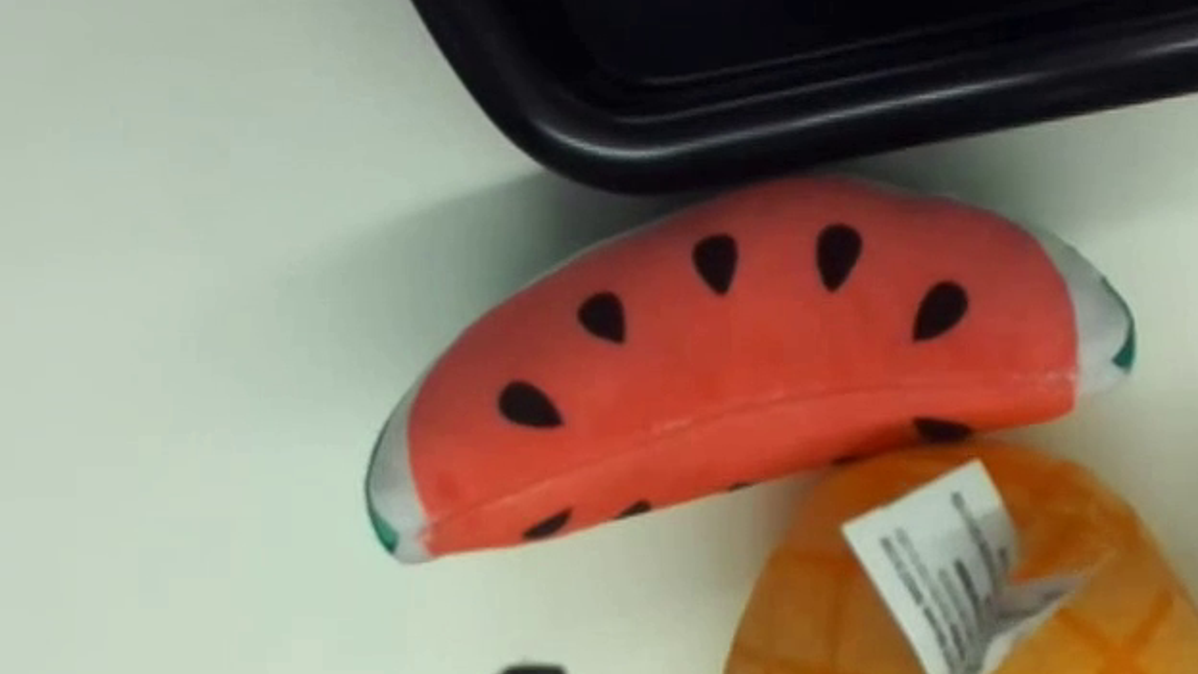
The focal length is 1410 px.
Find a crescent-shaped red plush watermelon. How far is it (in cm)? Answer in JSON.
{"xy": [836, 317], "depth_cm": 24.0}
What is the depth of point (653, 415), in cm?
24.6
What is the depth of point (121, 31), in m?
0.28
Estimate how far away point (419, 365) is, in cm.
30.0
